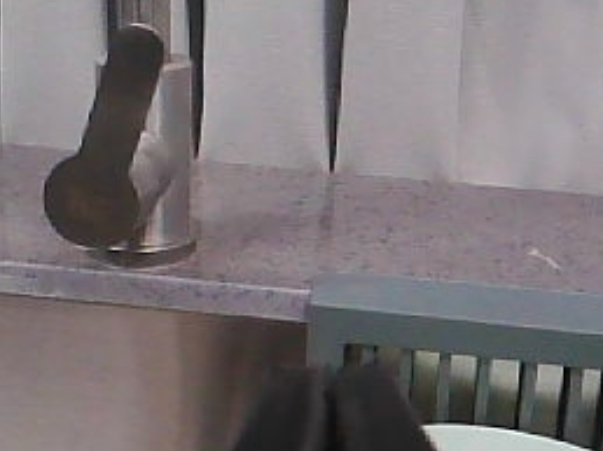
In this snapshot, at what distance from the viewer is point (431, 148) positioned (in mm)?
645

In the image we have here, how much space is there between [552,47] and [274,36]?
0.501ft

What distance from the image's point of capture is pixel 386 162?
0.652 meters

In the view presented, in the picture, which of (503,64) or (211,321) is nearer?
(211,321)

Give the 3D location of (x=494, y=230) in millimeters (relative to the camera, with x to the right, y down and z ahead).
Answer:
(97, 2, 581)

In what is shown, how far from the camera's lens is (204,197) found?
0.618 m

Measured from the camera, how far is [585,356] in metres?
0.476

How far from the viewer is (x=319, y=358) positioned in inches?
19.63

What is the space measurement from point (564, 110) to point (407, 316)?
0.668 feet

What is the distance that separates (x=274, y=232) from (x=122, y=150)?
125 mm

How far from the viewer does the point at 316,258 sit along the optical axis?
54.4 centimetres

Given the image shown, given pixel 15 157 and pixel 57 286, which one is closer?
pixel 57 286

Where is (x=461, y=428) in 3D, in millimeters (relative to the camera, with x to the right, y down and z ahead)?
(67, 85, 490)

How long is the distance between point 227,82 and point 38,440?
224 millimetres

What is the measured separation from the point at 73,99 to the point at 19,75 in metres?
0.033

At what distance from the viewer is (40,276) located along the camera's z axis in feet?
1.715

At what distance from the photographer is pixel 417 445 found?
0.098 metres

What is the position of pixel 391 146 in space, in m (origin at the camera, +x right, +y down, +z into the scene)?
(0.051, -0.045, 0.648)

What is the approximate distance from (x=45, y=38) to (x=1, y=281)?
0.600 feet

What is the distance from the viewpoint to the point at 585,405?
0.486 metres
